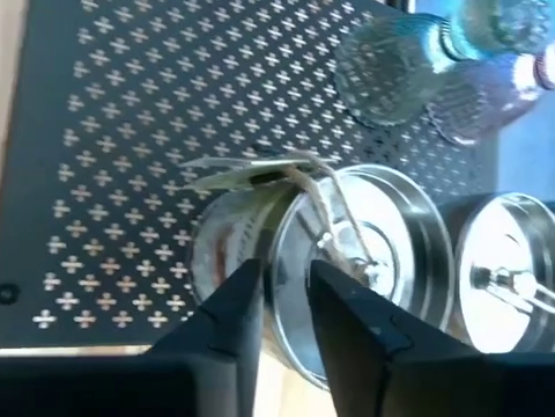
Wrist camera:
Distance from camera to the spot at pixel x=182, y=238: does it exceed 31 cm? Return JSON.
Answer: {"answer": false}
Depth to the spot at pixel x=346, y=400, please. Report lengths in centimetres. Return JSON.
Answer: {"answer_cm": 7.6}
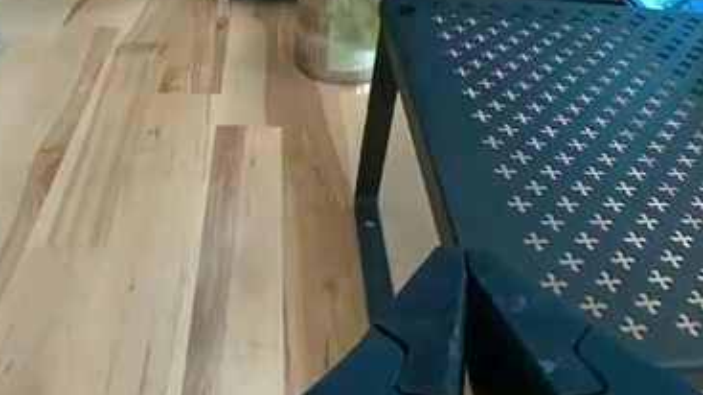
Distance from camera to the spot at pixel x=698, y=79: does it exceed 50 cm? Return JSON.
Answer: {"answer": false}
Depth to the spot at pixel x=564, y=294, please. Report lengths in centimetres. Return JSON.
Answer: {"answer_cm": 16.1}
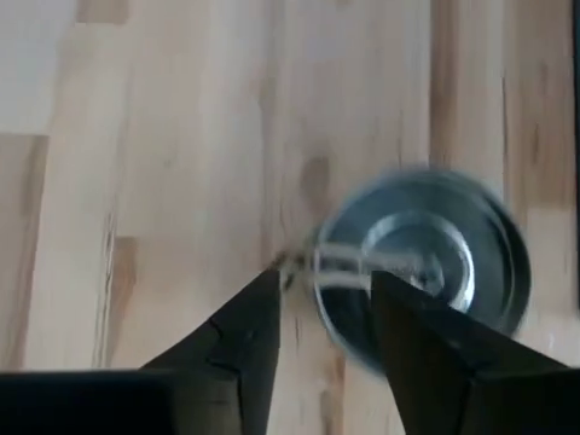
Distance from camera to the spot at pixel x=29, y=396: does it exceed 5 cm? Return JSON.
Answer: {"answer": false}
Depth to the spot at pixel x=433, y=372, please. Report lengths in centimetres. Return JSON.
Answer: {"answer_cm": 6.8}
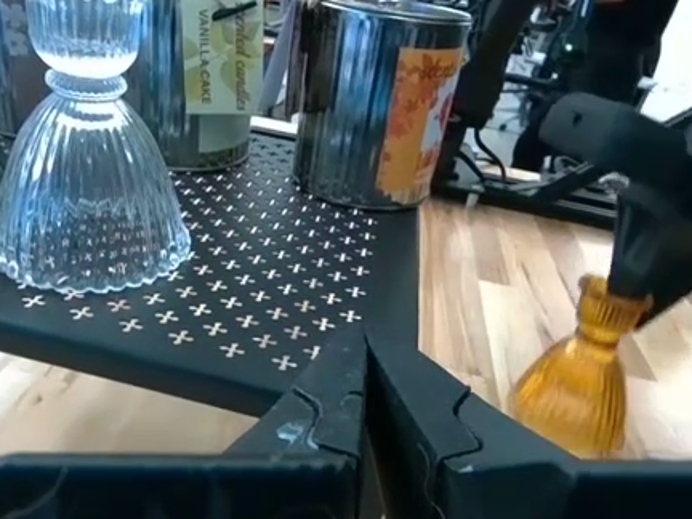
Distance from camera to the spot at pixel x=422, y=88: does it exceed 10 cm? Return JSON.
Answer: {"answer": true}
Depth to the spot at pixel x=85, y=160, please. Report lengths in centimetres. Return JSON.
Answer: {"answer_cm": 15.8}
